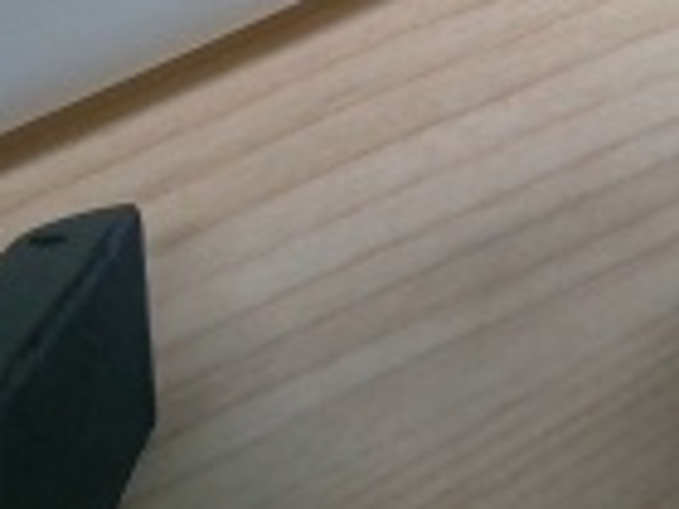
> Am I right that the surface at [642, 419] is closer to the camera than the surface at [341, 12], or not?
yes
> Depth to the surface at [458, 370], please. Use centimetres.
11.0
> How far away does the surface at [298, 273] sit from the point where this was shot (centimetres)?
11.5
> Range to the surface at [521, 467] (centimetres)?
10.5
